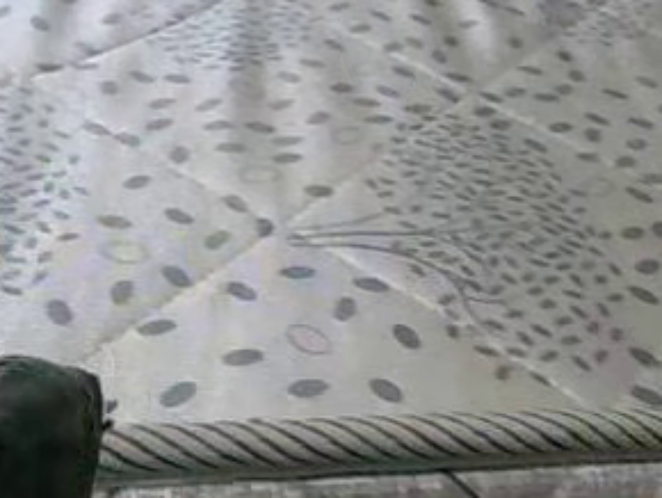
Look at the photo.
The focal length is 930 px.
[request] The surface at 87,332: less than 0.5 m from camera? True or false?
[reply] True.
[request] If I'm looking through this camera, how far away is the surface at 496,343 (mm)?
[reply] 225
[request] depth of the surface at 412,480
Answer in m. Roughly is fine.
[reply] 0.20
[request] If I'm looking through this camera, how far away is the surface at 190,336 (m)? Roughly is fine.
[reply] 0.21
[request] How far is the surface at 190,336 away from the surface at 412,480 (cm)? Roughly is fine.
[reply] 6
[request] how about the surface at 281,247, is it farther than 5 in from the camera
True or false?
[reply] True.
